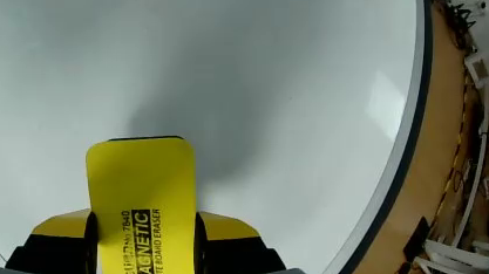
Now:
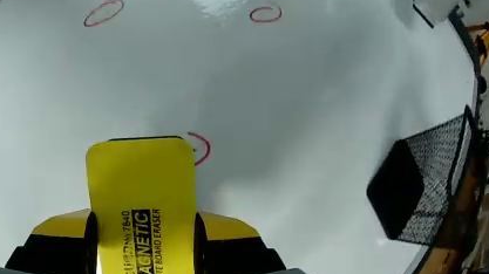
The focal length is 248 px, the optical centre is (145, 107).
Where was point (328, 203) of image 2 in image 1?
out of view
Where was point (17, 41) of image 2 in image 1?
out of view
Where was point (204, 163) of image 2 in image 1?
out of view
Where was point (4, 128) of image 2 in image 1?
out of view
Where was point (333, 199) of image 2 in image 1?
out of view
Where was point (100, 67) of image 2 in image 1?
out of view
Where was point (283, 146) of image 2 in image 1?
out of view
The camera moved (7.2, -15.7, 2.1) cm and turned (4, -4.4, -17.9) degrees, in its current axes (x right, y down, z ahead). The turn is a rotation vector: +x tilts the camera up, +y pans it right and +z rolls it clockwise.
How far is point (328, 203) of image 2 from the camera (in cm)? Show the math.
Match in image 1: out of view, so can't triangulate
Depth ≈ 14.4 cm
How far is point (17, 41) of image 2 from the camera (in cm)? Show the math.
Match in image 1: out of view, so can't triangulate
Depth ≈ 24.5 cm
